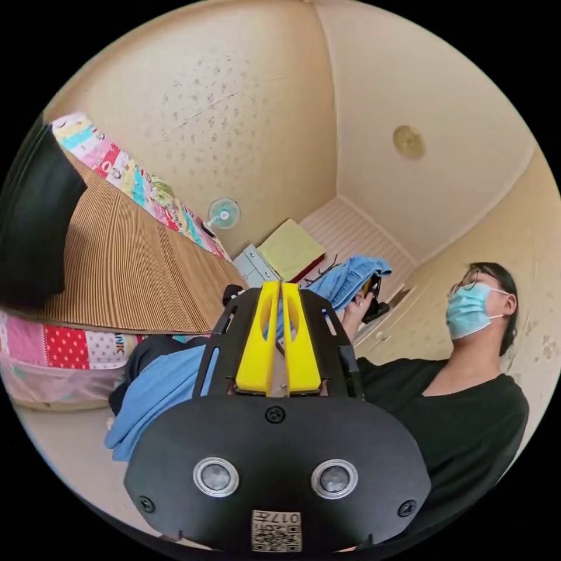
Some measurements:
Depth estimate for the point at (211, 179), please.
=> Somewhere near 1.727 metres.
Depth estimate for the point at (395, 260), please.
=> Somewhere near 3.203 metres.
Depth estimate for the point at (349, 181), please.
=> Somewhere near 3.001 metres.
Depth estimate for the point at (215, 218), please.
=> Somewhere near 1.942 metres.
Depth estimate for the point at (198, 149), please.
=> Somewhere near 1.295 metres.
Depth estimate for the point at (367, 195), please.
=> Somewhere near 2.901 metres.
